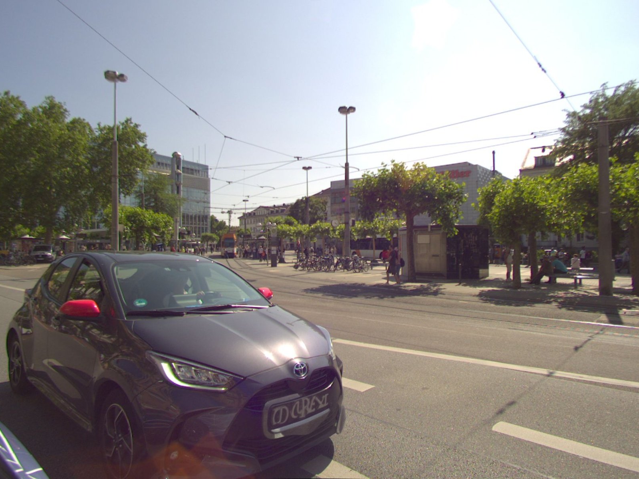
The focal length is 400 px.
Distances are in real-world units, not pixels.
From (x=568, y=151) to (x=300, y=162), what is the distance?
29536mm

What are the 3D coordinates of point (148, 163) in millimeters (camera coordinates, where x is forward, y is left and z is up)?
(46896, 20133, 8702)

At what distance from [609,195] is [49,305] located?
1878 centimetres

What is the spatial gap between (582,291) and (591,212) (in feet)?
10.8

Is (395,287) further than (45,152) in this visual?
No

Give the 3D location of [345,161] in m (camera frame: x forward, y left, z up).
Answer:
(30.46, -2.02, 5.77)

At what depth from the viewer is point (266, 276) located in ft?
93.8

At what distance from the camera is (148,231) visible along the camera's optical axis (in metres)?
33.8

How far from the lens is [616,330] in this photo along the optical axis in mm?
8887

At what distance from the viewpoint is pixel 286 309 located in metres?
11.7

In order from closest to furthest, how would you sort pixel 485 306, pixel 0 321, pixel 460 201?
pixel 0 321, pixel 485 306, pixel 460 201

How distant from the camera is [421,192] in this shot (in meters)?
18.0

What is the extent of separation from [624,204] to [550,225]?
2.43 metres

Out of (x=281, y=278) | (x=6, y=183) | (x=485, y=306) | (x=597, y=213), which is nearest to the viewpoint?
(x=485, y=306)

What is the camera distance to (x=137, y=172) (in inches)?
1931

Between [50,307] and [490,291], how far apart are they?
1605cm

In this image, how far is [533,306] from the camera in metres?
13.0

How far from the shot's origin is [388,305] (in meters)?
13.2

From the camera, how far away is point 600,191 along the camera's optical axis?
14.5m

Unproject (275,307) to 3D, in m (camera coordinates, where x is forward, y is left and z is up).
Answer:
(12.04, 1.32, -1.99)

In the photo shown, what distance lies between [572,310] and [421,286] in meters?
7.80

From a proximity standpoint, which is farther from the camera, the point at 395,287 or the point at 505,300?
the point at 395,287

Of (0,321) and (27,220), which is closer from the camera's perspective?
(0,321)
